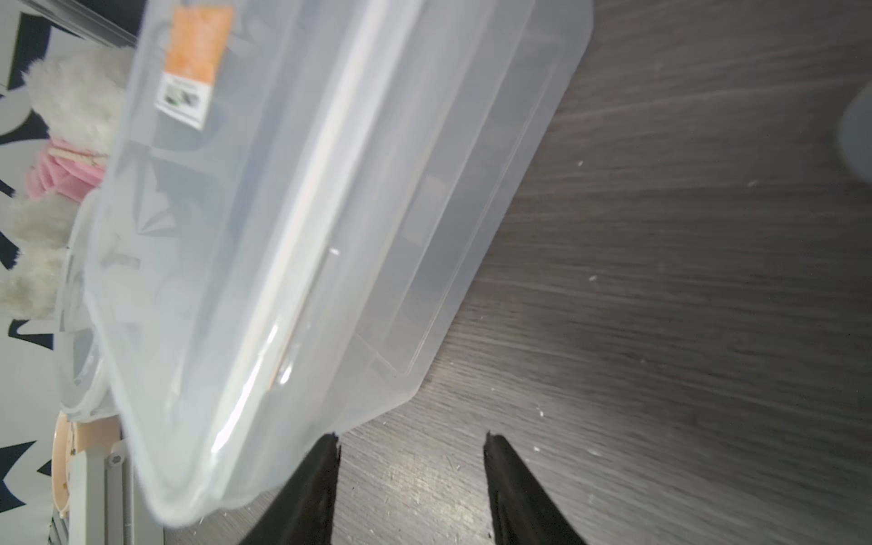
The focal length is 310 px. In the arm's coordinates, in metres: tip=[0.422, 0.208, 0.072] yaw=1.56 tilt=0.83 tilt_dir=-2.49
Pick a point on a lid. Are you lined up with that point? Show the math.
Lid: at (86, 398)
Where the gripper would land if lowered straight down: (423, 449)
Offset right in the image ≈ -0.242 m
Offset up in the image ≈ -0.010 m, ignoring height (the point only appears above the landing spot because of the viewpoint)
Image right, in the arm's axes = (cos(yaw), sin(yaw)) = (cos(1.56), sin(1.56)) = (0.011, 1.000)
Image up, in the arm's axes = (-sin(yaw), cos(yaw)) = (-1.000, 0.011)
Move = offset right · image right + offset up · image up = -0.242 · (0.011, 1.000) + (-0.010) · (-1.000, 0.011) = (0.007, -0.242) m
New position = tip + move = (0.422, 0.208) + (0.007, -0.242) = (0.429, -0.034) m
Length of the move = √(0.007² + (-0.242)²) = 0.242 m
Lined up (within 0.02 m)? 0.242 ≥ 0.02, so no
